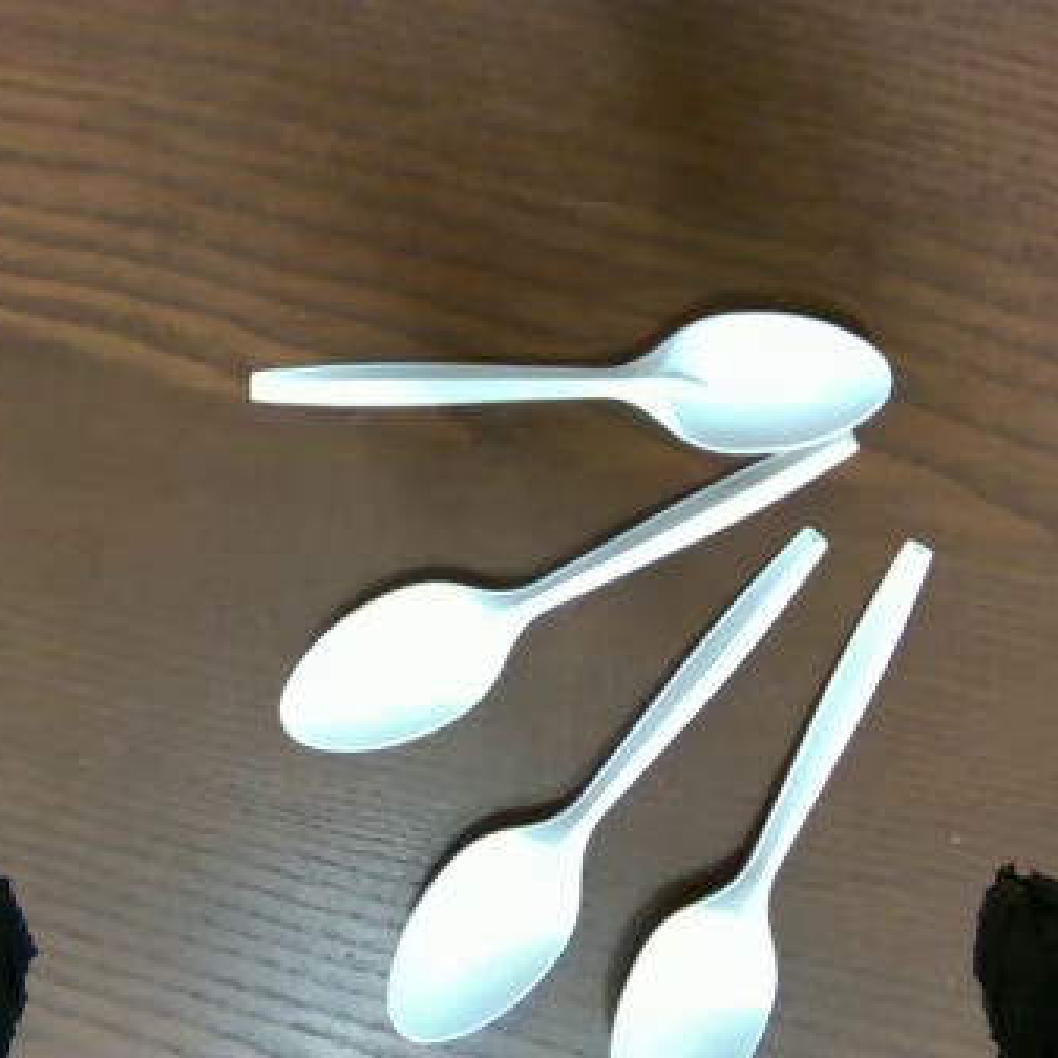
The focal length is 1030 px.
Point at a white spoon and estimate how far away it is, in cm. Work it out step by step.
Location: (766, 379)
Endpoints: (253, 382), (889, 382)
Apparent size = 889 - 253 = 636 px
Real size: about 17.0 cm
Depth = focal length * real size / apparent size = 1030 * 17.0 / 636 = 27.5 cm
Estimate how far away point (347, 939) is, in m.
0.28
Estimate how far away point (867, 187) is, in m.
0.28
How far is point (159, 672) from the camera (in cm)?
27.8
